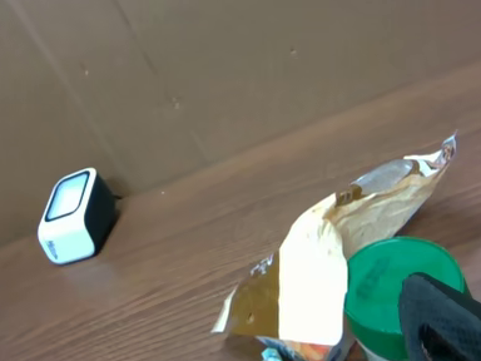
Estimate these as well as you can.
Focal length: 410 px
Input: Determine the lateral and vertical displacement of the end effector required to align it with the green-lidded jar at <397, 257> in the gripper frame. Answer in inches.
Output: right by 4.3 inches, then down by 3.3 inches
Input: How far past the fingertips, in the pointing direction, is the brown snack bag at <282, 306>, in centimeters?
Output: 10.9 centimeters
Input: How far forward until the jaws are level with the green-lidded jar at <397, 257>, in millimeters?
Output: 111 millimeters
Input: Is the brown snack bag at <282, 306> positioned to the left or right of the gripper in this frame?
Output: right
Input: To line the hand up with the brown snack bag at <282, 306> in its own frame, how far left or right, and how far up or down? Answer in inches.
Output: right by 1.8 inches, then down by 4.7 inches
